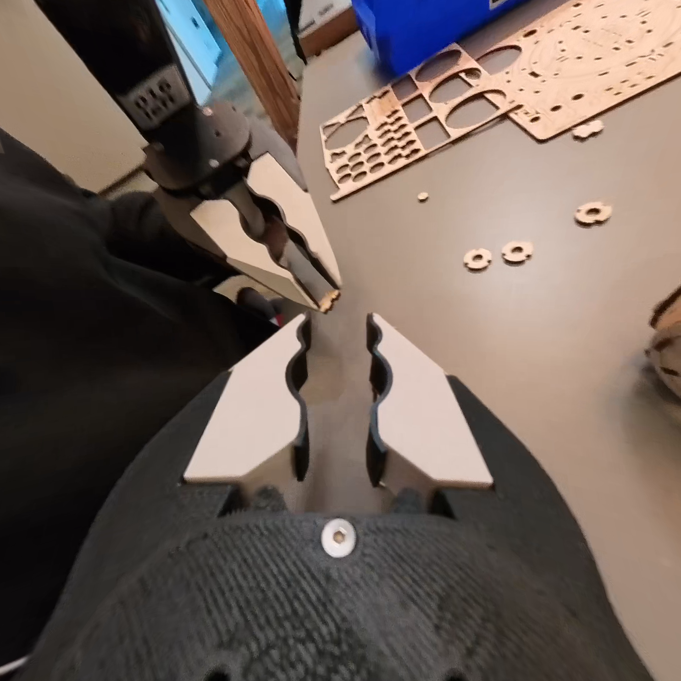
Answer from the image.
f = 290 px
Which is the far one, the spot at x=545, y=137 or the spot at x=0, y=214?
spot at x=545, y=137
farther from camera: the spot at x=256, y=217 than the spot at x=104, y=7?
Yes.
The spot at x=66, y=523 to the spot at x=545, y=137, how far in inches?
15.6
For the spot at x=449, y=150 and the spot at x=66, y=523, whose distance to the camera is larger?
spot at x=449, y=150
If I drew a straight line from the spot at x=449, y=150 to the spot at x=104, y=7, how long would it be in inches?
10.1
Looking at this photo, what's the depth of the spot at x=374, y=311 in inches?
8.8
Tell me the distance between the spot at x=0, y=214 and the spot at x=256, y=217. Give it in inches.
5.7
